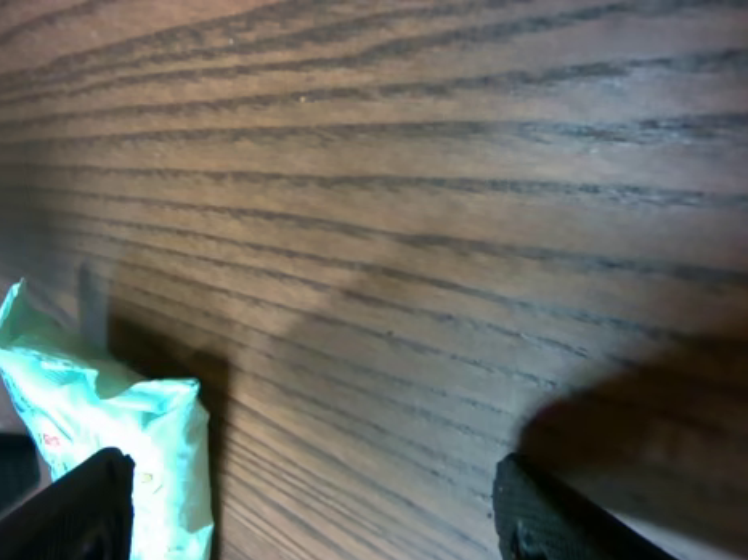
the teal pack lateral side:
Left
